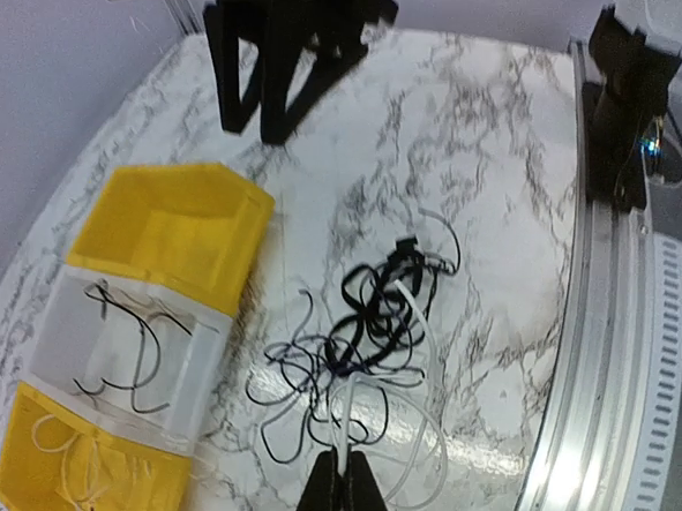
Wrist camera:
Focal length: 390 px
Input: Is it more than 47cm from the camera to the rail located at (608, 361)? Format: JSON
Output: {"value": false}
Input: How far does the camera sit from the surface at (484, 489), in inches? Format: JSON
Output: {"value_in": 9.2}
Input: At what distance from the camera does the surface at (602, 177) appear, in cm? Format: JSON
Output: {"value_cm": 33.1}
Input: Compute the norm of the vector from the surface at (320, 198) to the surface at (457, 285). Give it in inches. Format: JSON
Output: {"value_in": 6.3}
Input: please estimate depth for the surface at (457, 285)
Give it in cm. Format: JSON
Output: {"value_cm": 31.5}
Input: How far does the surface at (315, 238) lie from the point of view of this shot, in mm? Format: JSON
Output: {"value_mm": 363}
